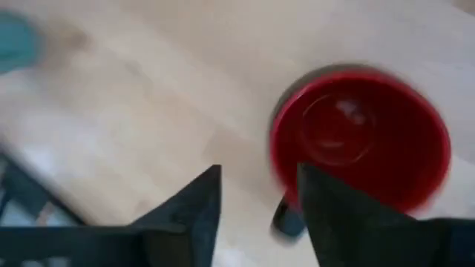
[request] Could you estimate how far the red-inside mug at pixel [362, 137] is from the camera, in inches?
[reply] 7.7
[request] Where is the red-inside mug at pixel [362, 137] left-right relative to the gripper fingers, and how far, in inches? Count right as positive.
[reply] +3.6
